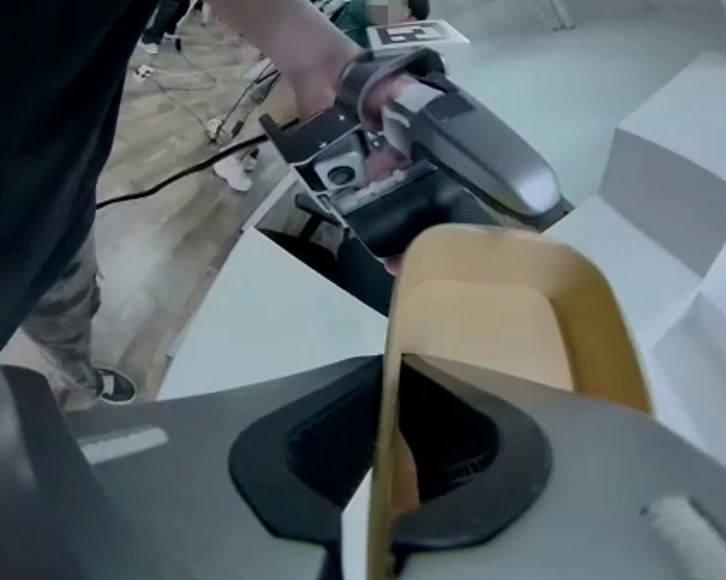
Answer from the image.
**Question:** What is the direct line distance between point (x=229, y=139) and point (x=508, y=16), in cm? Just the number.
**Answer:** 347.5

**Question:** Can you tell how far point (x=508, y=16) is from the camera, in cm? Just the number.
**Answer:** 173.5

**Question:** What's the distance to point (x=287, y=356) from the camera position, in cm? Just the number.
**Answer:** 49.5

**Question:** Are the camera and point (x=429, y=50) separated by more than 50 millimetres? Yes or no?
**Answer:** Yes

